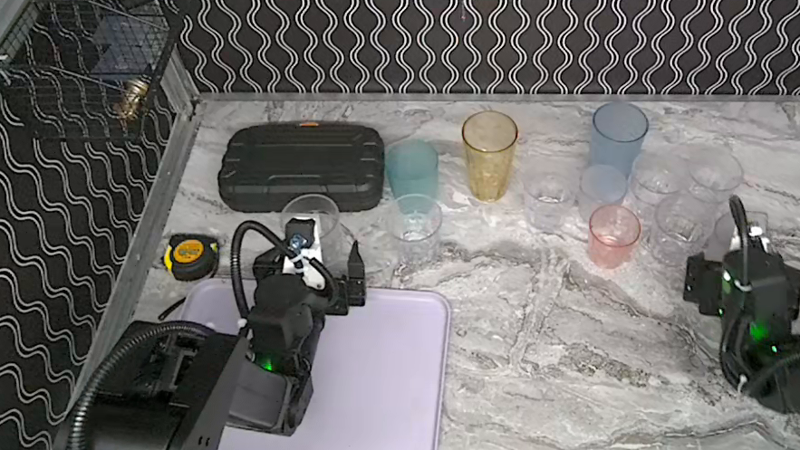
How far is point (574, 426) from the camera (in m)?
0.864
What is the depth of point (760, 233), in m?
0.807
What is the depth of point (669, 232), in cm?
103.8
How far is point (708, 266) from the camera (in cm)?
85.0
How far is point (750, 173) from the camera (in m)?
1.125
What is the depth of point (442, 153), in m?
1.153
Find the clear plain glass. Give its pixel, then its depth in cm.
(551, 188), 107.5 cm
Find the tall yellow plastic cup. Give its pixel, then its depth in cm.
(490, 148), 97.5 cm
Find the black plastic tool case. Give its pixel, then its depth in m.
(341, 168), 1.025 m
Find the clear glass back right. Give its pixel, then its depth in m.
(715, 171), 1.070 m
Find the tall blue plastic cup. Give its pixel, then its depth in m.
(619, 129), 0.983 m
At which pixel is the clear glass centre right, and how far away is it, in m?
(661, 186), 1.085 m
